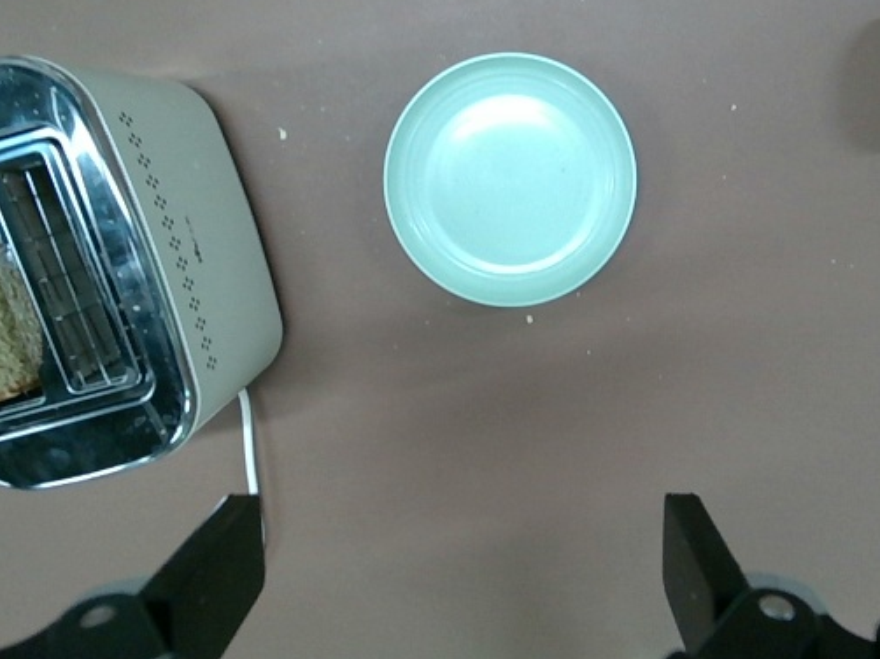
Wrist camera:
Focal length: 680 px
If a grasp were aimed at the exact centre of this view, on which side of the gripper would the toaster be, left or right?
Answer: left
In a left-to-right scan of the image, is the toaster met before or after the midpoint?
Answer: before
